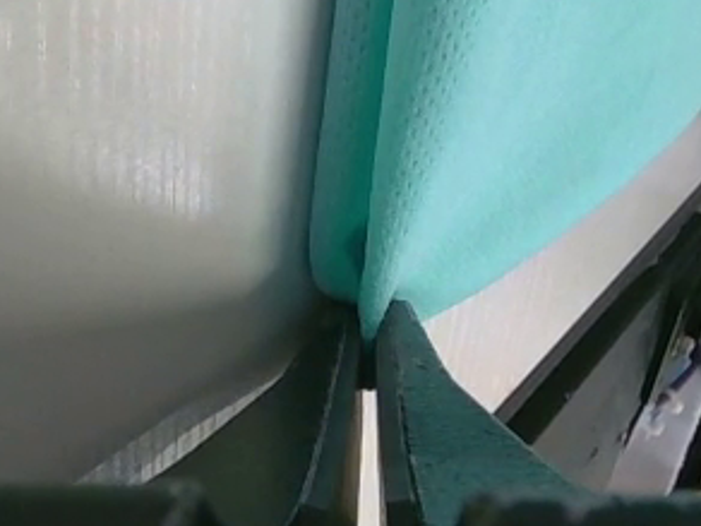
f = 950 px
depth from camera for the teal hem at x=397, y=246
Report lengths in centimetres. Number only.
13.3

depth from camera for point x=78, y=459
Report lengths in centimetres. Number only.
10.7

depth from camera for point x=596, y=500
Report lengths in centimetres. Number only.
3.3

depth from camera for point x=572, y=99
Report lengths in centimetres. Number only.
17.2

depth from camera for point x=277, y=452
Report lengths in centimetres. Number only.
8.7

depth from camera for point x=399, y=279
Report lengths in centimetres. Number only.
14.0

